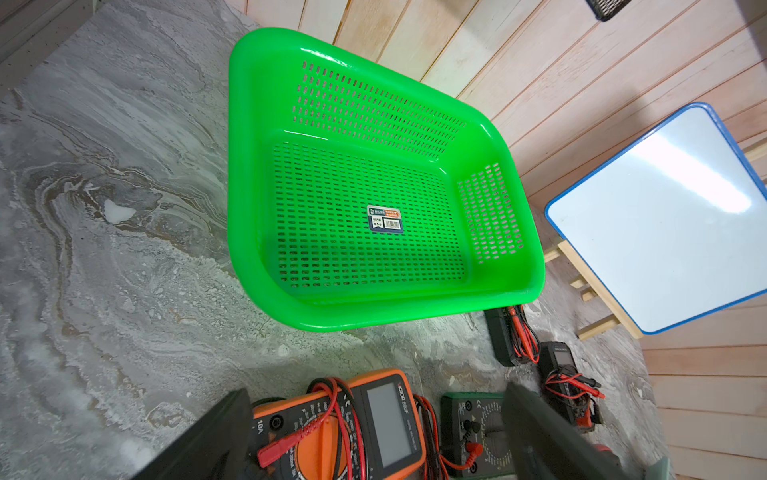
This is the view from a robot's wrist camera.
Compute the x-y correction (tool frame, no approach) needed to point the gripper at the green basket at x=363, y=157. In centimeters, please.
Left by 1.9 centimetres / up by 2.0 centimetres
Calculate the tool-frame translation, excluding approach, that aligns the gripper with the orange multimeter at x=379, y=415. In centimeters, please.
Right by 0.2 centimetres / down by 14.5 centimetres
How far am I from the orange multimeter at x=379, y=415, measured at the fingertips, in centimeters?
16.8 centimetres
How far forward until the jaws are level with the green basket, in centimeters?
32.7 centimetres
